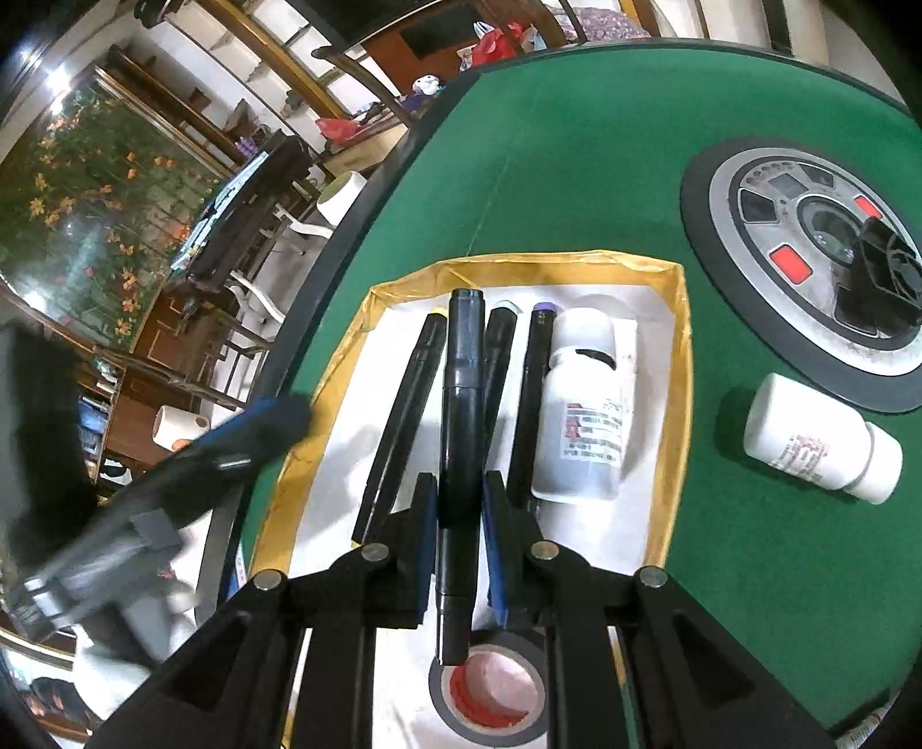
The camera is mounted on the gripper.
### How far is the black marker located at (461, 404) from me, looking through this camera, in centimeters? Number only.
12.4

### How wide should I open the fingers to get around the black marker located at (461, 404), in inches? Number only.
0.6

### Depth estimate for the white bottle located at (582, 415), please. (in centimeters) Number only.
12.8

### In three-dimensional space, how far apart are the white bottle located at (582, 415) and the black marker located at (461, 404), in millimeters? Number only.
46

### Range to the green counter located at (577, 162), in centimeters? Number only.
23.2

